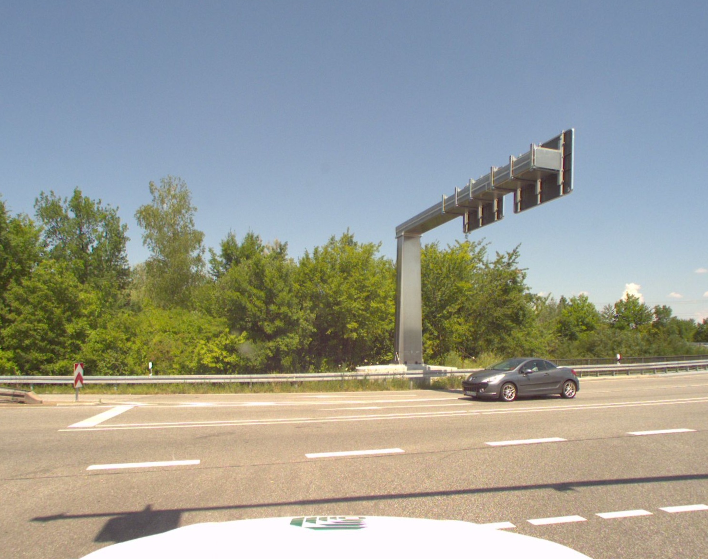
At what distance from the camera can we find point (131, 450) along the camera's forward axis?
21.9ft

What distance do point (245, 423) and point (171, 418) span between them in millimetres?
2109

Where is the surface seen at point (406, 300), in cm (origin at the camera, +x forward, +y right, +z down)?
(2381, 258, 112)

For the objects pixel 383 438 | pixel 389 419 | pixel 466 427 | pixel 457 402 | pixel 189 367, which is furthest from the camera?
pixel 189 367

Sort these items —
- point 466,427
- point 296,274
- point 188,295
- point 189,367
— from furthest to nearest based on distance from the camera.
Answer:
point 188,295 > point 296,274 > point 189,367 > point 466,427

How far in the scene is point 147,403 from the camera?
14322 mm

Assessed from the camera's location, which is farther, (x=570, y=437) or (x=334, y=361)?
(x=334, y=361)

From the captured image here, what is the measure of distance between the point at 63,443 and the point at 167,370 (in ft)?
49.7

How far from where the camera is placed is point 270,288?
2188 centimetres

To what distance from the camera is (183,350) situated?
22.3m

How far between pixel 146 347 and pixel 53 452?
16381mm

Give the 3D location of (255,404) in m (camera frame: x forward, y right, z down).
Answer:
(13.74, -3.04, 3.80)

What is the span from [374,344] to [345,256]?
336 inches

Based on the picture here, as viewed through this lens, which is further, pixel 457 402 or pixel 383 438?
pixel 457 402

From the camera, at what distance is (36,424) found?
9299 mm

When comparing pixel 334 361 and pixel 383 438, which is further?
pixel 334 361

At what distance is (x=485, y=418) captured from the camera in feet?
34.2

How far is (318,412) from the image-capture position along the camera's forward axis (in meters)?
11.6

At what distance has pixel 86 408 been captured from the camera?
12.6 m

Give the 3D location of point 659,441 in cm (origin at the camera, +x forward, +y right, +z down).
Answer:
(746, 481, 256)

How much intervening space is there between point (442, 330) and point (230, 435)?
883 inches

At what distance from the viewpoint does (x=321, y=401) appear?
15.0 meters

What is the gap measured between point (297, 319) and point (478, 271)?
1483 centimetres
